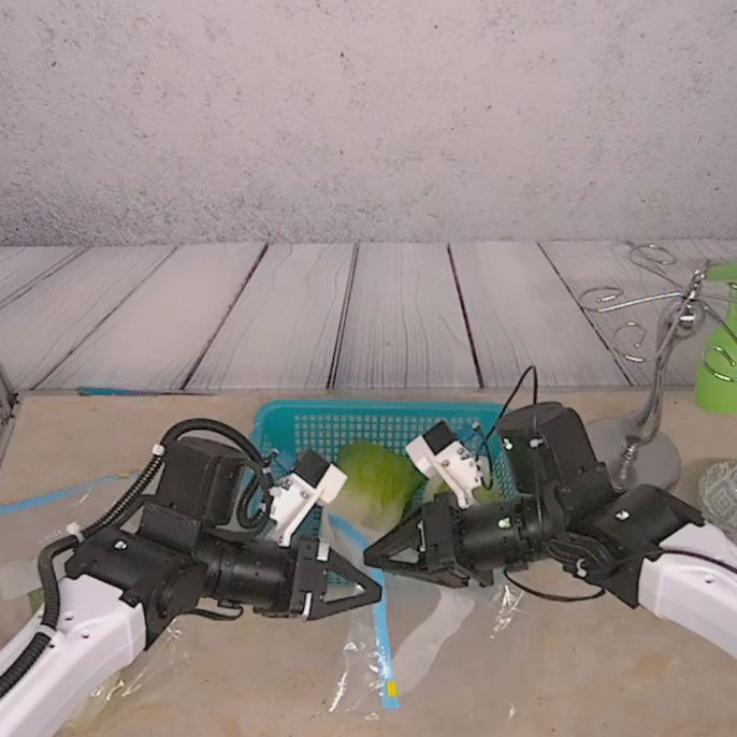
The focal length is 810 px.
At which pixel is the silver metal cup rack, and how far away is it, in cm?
(667, 290), 93.1 cm
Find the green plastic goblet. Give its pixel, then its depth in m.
(733, 369), 0.867 m
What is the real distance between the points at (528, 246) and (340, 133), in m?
0.297
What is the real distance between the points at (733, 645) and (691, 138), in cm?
68.9
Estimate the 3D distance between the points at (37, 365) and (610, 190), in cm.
85.7
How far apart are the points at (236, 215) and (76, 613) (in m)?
0.664
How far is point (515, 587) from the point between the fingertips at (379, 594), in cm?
12.3
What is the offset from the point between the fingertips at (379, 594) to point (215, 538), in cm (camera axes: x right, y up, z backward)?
-13.8, 5.7, 6.5
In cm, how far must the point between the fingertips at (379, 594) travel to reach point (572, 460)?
21.5
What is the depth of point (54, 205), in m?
1.036
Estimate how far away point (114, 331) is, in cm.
118.8
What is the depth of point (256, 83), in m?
0.925
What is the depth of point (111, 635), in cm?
53.3
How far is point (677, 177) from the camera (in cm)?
101.0
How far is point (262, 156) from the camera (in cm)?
99.2
